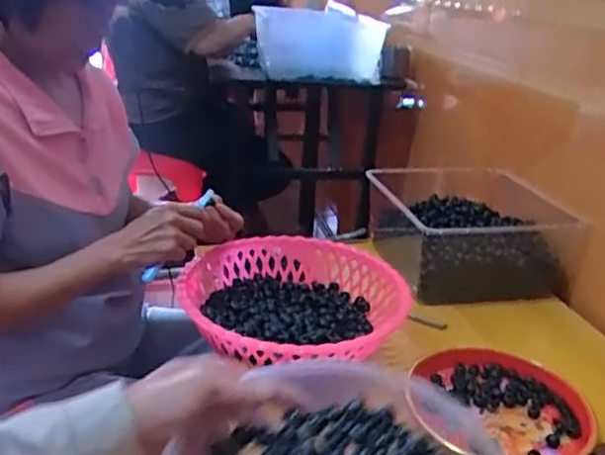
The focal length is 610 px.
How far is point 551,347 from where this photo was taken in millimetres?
974

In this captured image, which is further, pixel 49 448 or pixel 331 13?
pixel 331 13

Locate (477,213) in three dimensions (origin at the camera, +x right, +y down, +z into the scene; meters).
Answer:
(0.313, -0.026, 1.093)

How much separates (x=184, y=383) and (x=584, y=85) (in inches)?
54.66

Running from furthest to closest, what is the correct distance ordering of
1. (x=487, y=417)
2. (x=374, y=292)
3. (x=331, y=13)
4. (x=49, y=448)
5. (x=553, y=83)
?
(x=331, y=13) > (x=553, y=83) > (x=374, y=292) > (x=487, y=417) > (x=49, y=448)

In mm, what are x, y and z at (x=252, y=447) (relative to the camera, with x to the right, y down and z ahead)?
(-36, 161, 448)

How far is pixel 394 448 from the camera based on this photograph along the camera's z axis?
448mm

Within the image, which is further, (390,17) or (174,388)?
(390,17)

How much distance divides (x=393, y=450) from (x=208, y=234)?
1.677ft

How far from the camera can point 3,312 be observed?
2.542ft

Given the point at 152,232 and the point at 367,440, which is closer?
the point at 367,440

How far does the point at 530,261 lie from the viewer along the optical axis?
1047 millimetres

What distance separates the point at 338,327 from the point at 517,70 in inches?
37.97

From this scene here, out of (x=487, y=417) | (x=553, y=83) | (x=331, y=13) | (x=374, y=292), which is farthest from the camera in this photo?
(x=331, y=13)

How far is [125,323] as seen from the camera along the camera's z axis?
37.08 inches

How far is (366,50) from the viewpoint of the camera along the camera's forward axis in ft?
5.216

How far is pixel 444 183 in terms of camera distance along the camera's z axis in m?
1.291

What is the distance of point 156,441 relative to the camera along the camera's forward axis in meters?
0.413

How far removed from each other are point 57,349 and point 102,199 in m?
0.230

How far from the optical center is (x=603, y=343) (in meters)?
0.964

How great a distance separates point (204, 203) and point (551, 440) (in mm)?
542

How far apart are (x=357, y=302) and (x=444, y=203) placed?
0.283 meters

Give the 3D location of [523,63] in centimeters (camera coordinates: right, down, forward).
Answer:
(53.1, -39.3, 147.4)
